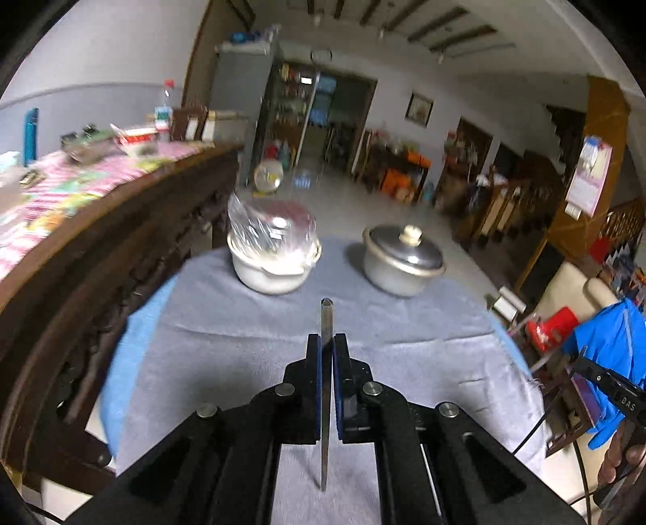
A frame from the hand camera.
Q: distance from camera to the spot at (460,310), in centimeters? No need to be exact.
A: Estimated at 59 centimeters.
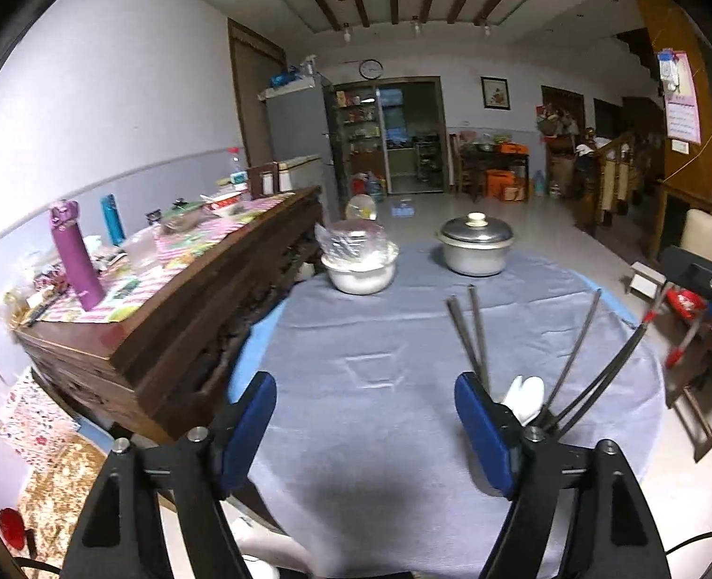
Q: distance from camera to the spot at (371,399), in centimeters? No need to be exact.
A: Estimated at 41 centimeters.
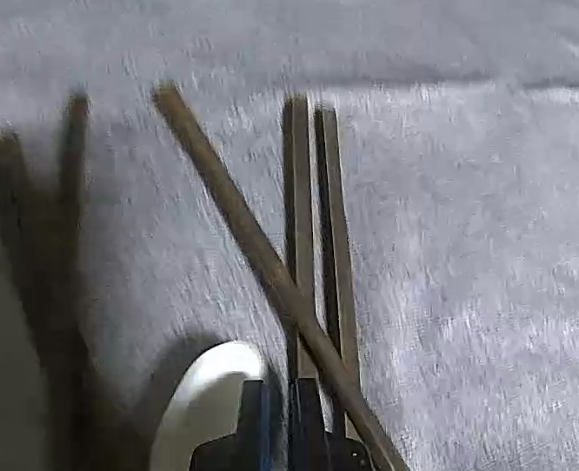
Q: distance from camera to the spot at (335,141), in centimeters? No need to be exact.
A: Estimated at 20 centimeters.
